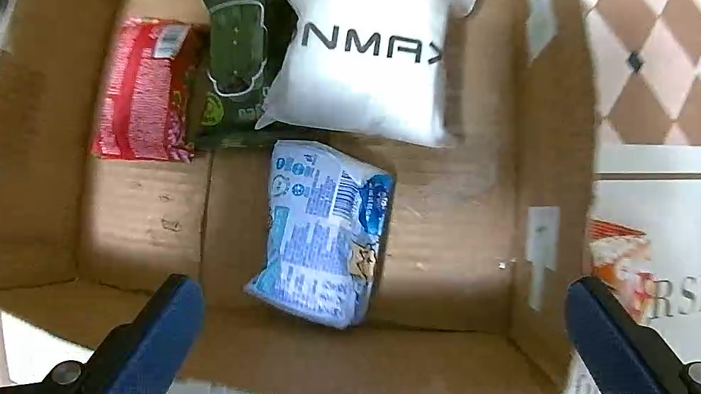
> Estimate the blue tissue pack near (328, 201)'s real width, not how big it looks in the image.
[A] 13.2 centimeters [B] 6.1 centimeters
B
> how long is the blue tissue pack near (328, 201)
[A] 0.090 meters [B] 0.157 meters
A
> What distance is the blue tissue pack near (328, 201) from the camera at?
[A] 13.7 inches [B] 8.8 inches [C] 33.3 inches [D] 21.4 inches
B
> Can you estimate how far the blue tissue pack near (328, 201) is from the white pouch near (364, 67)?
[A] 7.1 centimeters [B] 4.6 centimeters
A
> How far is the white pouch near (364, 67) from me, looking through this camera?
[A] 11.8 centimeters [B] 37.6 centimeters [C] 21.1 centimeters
C
